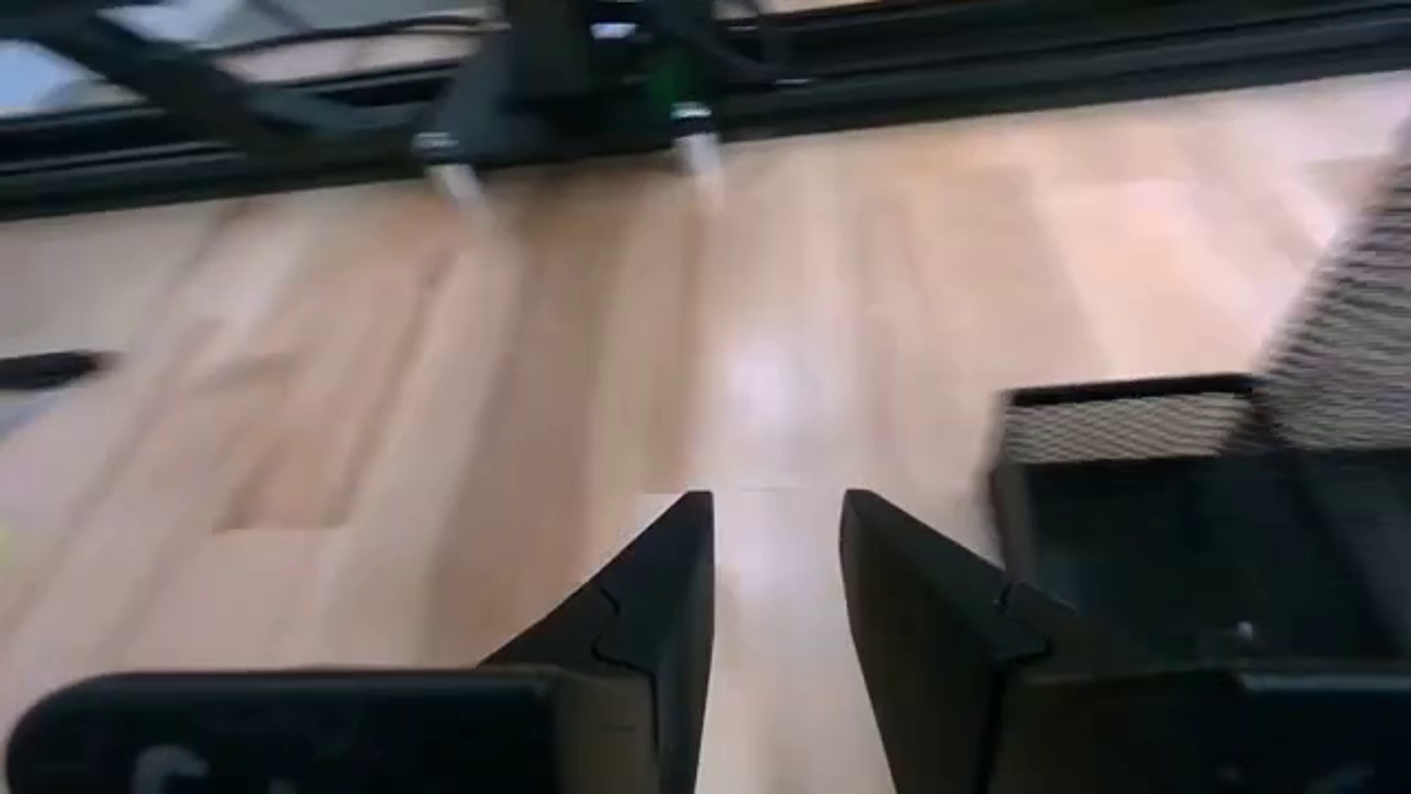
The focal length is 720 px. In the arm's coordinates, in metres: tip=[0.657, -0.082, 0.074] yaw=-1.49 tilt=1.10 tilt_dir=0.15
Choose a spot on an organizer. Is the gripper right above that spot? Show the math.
Organizer: at (1145, 519)
Where the gripper would land: (803, 688)
Gap right in the picture ≈ 0.083 m
Gap up in the picture ≈ 0.032 m
Picture right, in the arm's axes = (cos(yaw), sin(yaw)) = (cos(-1.49), sin(-1.49)) = (0.081, -0.997)
Picture up, in the arm's axes = (-sin(yaw), cos(yaw)) = (0.997, 0.081)
Move = gap right * picture right + gap up * picture up = 0.083 * (0.081, -0.997) + 0.032 * (0.997, 0.081) = (0.039, -0.080) m
Goal = tip + move = (0.657, -0.082) + (0.039, -0.080) = (0.696, -0.162) m
Distance to move = sqrt(0.039^2 + (-0.080)^2) = 0.089 m
Lined up (within 0.02 m)? 0.089 >= 0.02, so no
